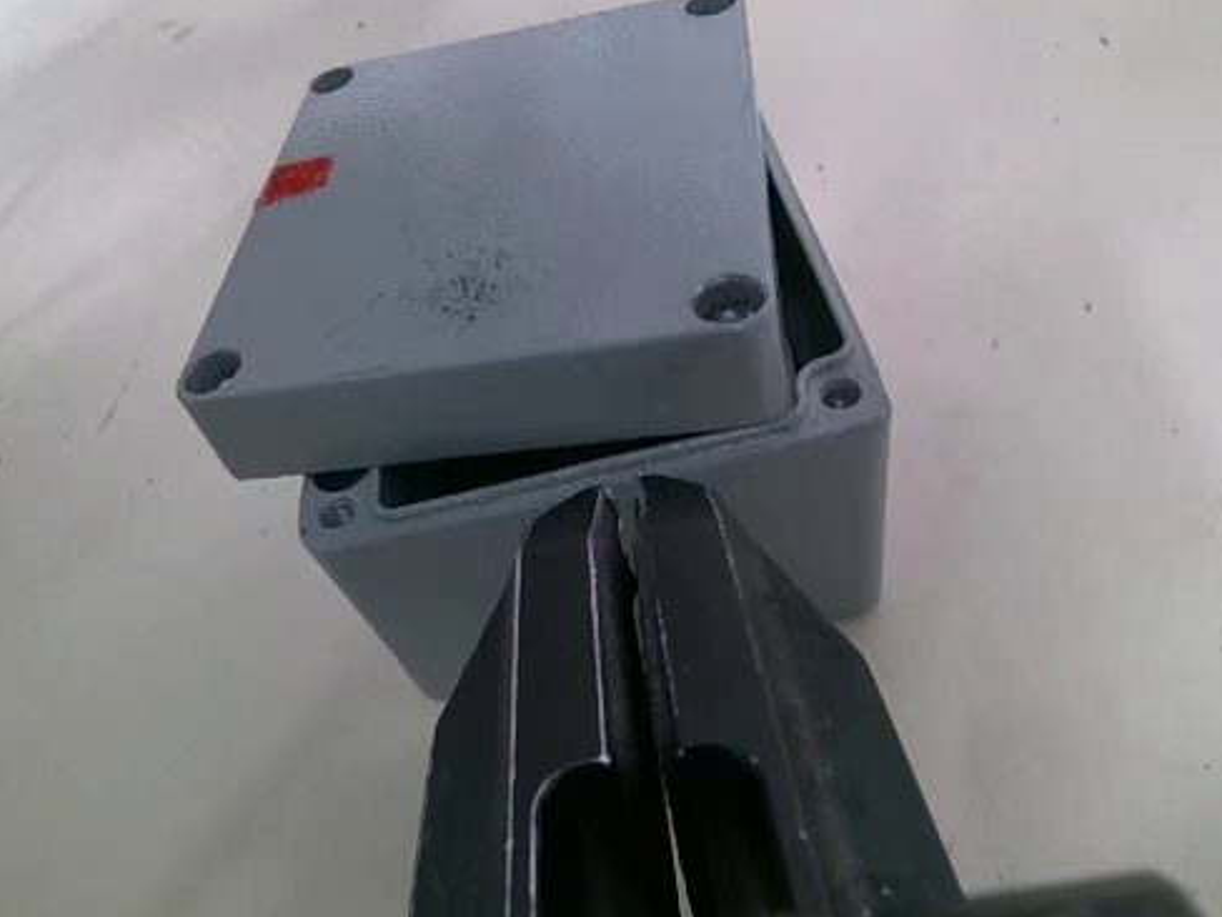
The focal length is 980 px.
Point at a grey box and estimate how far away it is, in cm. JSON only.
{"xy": [504, 251], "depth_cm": 11.4}
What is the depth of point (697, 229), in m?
0.110
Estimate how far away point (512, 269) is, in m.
0.111
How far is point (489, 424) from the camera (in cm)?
10.7
